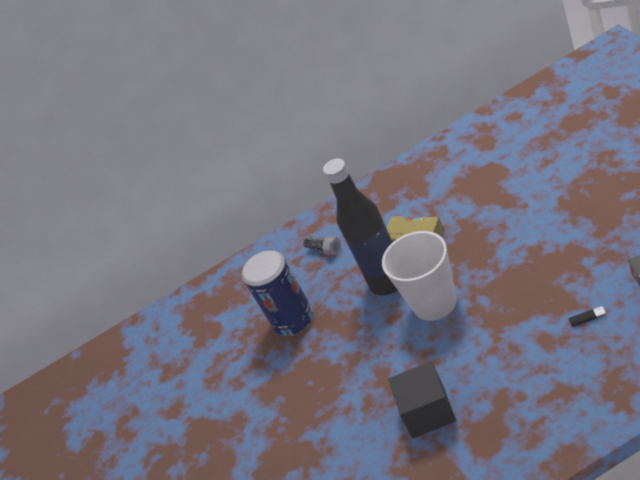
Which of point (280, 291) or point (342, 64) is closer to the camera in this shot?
point (280, 291)

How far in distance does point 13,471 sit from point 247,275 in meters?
0.465

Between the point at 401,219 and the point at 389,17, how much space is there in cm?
43.6

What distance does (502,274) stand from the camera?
141.6cm

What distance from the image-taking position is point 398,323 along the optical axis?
1423 mm

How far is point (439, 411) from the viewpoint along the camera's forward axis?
1.252m

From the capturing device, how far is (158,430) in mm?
1447

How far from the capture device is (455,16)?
1.824m

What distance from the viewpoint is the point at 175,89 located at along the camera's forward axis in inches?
66.41

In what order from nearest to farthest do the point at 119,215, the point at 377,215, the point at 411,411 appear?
1. the point at 411,411
2. the point at 377,215
3. the point at 119,215

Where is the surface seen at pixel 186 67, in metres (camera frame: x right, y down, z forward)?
(-0.222, -0.286, 1.673)

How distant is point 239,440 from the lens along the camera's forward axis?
137.9 centimetres

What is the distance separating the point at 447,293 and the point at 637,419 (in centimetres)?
31.0

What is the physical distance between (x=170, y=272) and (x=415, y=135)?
1.750 ft

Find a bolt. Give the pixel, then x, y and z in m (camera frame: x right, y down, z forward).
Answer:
(323, 244), at (0.005, 0.007, 1.555)

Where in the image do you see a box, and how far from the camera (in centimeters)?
(421, 399), 124.7 centimeters

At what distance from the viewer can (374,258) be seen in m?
1.418

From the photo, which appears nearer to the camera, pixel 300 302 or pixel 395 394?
pixel 395 394

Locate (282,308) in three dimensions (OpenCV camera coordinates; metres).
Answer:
(-0.054, 0.098, 1.438)
